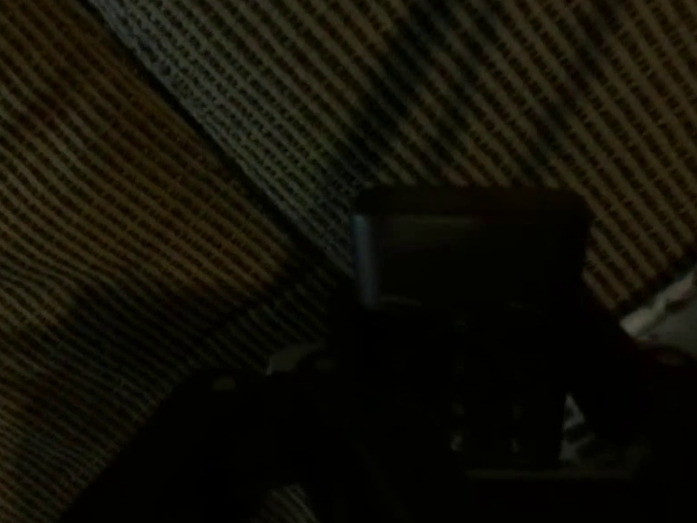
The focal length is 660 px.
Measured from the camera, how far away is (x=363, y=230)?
5.42 inches

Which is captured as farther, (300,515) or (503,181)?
(300,515)

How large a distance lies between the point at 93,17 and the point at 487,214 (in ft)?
0.470

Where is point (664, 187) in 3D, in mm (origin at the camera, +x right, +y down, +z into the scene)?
(98, -23, 206)

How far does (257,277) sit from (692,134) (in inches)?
5.70

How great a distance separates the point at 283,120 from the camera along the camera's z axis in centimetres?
19.6

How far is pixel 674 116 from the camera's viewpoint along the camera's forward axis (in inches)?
7.72

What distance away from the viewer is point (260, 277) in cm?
23.0

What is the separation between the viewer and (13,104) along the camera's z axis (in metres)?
0.207

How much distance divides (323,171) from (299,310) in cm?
5.4

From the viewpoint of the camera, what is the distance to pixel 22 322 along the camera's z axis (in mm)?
241

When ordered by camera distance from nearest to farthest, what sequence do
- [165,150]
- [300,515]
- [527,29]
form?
1. [527,29]
2. [165,150]
3. [300,515]

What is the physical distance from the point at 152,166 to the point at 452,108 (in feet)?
0.329

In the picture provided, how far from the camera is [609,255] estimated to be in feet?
0.702

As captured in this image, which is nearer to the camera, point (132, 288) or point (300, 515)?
point (132, 288)

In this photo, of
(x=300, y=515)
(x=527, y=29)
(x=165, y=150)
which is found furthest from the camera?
(x=300, y=515)

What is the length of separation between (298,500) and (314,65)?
0.185 metres

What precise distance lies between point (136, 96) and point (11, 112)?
0.039 m

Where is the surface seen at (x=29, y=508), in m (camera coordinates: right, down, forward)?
(-0.134, 0.103, 0.277)

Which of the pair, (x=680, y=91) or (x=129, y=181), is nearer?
(x=680, y=91)

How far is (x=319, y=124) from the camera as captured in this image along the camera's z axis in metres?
0.198

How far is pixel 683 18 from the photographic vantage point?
0.187m

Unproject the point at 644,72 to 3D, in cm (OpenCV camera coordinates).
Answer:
(8.6, -5.5, 19.1)
